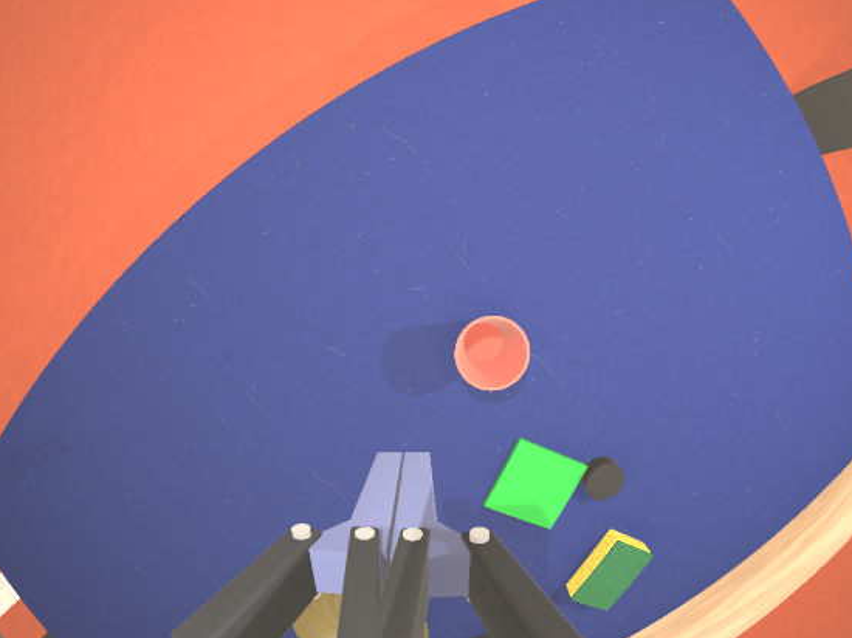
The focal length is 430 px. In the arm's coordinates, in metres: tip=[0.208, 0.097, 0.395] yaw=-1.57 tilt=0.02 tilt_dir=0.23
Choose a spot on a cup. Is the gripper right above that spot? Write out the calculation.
Cup: pixel (491, 353)
Spot straight below the gripper: (424, 340)
Gap right in the image ≈ 0.073 m
Gap up in the image ≈ -0.014 m
Image right, in the arm's axes = (cos(yaw), sin(yaw)) = (cos(-1.57), sin(-1.57)) = (0.001, -1.000)
Image up, in the arm's axes = (-sin(yaw), cos(yaw)) = (1.000, 0.001)
Move = gap right * image right + gap up * image up = 0.073 * (0.001, -1.000) + (-0.014) * (1.000, 0.001) = (-0.014, -0.073) m
Goal = tip + move = (0.208, 0.097) + (-0.014, -0.073) = (0.194, 0.024) m
Length of the move = sqrt((-0.014)^2 + (-0.073)^2) = 0.074 m
Lined up (within 0.02 m)? 0.074 >= 0.02, so no
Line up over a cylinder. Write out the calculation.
Cylinder: pixel (603, 479)
Spot straight below the gripper: (424, 340)
Gap right in the image ≈ 0.212 m
Gap up in the image ≈ -0.162 m
Image right, in the arm's axes = (cos(yaw), sin(yaw)) = (cos(-1.57), sin(-1.57)) = (0.001, -1.000)
Image up, in the arm's axes = (-sin(yaw), cos(yaw)) = (1.000, 0.001)
Move = gap right * image right + gap up * image up = 0.212 * (0.001, -1.000) + (-0.162) * (1.000, 0.001) = (-0.162, -0.212) m
Goal = tip + move = (0.208, 0.097) + (-0.162, -0.212) = (0.046, -0.115) m
Length of the move = sqrt((-0.162)^2 + (-0.212)^2) = 0.267 m
Lined up before the move (within 0.02 m)? 0.267 >= 0.02, so no
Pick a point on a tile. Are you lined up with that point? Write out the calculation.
Tile: pixel (535, 483)
Spot straight below the gripper: (424, 340)
Gap right in the image ≈ 0.130 m
Gap up in the image ≈ -0.169 m
Image right, in the arm's axes = (cos(yaw), sin(yaw)) = (cos(-1.57), sin(-1.57)) = (0.001, -1.000)
Image up, in the arm's axes = (-sin(yaw), cos(yaw)) = (1.000, 0.001)
Move = gap right * image right + gap up * image up = 0.130 * (0.001, -1.000) + (-0.169) * (1.000, 0.001) = (-0.169, -0.130) m
Goal = tip + move = (0.208, 0.097) + (-0.169, -0.130) = (0.039, -0.033) m
Length of the move = sqrt((-0.169)^2 + (-0.130)^2) = 0.213 m
Lined up (within 0.02 m)? 0.213 >= 0.02, so no
